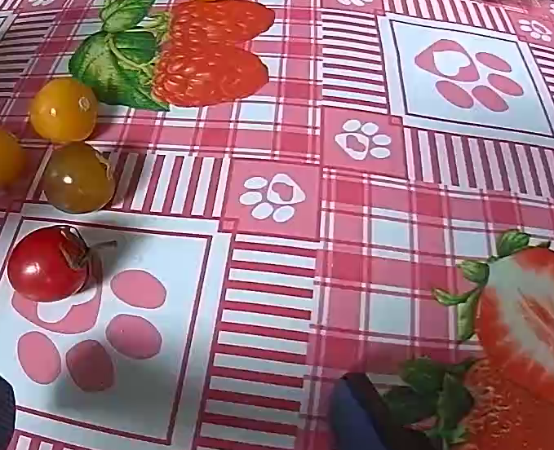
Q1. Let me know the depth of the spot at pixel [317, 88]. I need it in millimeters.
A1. about 184mm

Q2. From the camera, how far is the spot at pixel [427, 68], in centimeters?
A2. about 19.5cm

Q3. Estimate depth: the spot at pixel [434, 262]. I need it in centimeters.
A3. about 14.7cm

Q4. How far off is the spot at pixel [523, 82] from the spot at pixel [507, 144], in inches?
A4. about 1.7in

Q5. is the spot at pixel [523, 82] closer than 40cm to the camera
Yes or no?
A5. yes

